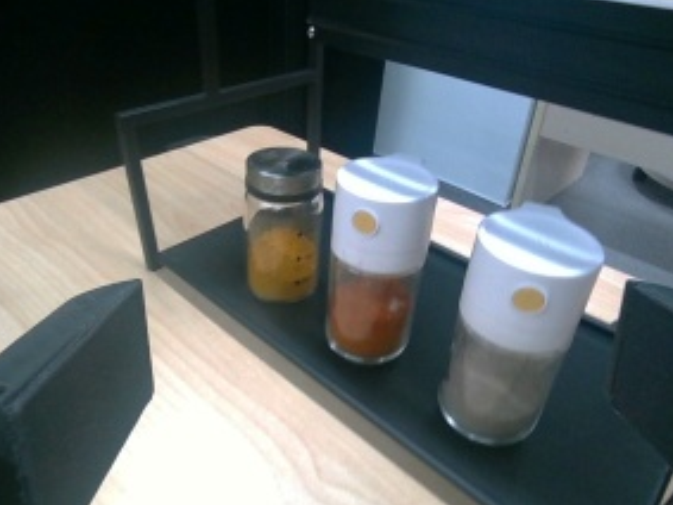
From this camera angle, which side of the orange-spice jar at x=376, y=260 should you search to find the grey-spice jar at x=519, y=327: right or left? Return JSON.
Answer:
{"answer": "right"}
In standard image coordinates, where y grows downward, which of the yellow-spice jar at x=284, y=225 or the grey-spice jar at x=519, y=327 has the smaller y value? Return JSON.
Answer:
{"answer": "the yellow-spice jar"}
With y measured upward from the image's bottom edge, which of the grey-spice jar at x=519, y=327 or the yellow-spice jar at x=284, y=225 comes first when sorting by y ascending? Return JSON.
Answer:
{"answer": "the grey-spice jar"}
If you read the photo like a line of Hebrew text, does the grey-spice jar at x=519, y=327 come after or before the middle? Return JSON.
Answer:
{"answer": "before"}
